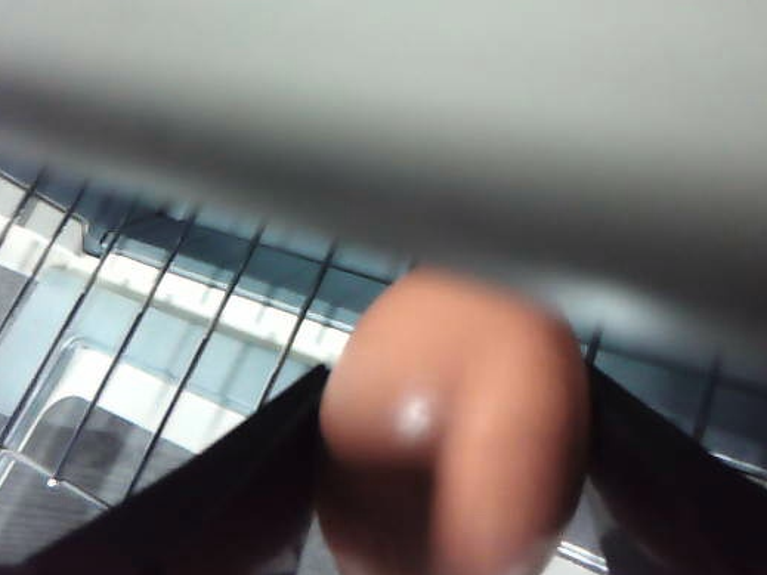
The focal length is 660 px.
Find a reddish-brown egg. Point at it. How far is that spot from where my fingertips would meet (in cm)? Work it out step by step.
Where the fingertips would meet: at (456, 382), depth ≈ 12.3 cm
Reddish-brown egg: at (454, 408), depth ≈ 8.6 cm
Forward = object depth - fingertip depth = 8.6 - 12.3 = -3.7 cm
Right of the fingertips ≈ -0.1 cm
Down from the fingertips ≈ -0.5 cm
Total distance = √(forward² + right² + down²) = √((-3.7)² + (-0.1)² + (-0.5)²) = 3.7 cm
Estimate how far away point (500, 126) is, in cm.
11.9
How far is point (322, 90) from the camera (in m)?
0.126
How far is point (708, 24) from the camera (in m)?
0.098
